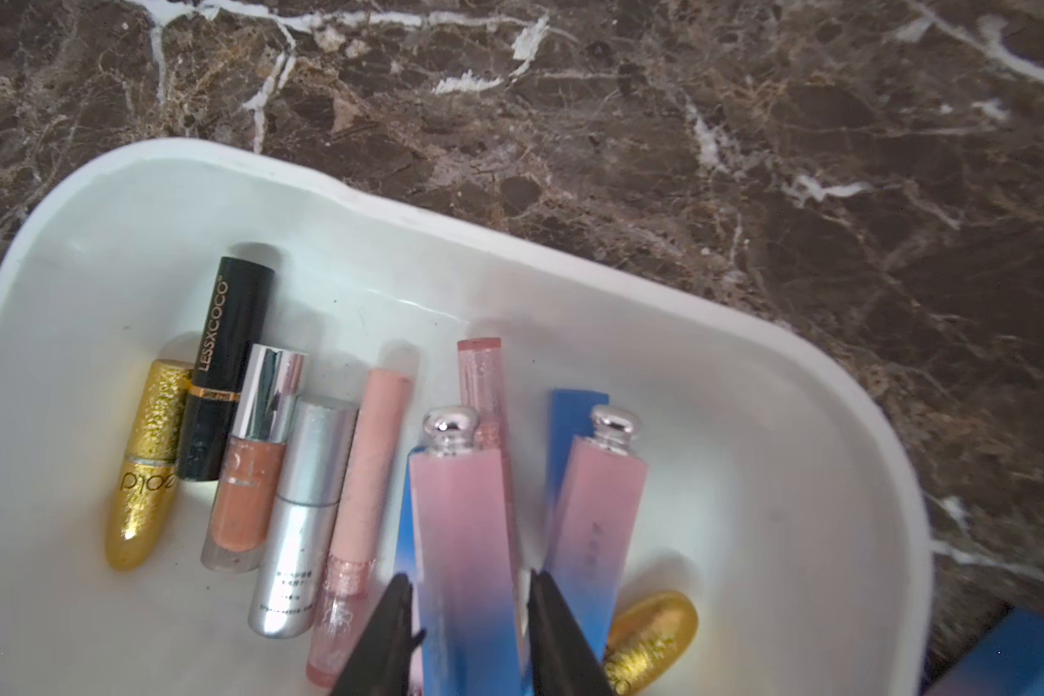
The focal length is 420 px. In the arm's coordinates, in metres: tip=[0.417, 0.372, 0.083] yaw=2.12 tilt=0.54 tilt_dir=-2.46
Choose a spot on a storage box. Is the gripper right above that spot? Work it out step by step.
Storage box: at (79, 309)
Where the gripper would land: (470, 557)
Offset right in the image ≈ -0.128 m
Offset up in the image ≈ 0.056 m
Image right, in the arm's axes = (cos(yaw), sin(yaw)) = (cos(2.12), sin(2.12)) = (-0.522, 0.853)
Image up, in the arm's axes = (-sin(yaw), cos(yaw)) = (-0.853, -0.522)
Move = offset right × image right + offset up × image up = -0.128 × (-0.522, 0.853) + 0.056 × (-0.853, -0.522) = (0.019, -0.138) m
Goal = tip + move = (0.417, 0.372) + (0.019, -0.138) = (0.436, 0.234) m
Distance to move = √(0.019² + (-0.138)²) = 0.139 m
Lined up (within 0.02 m)? 0.139 ≥ 0.02, so no
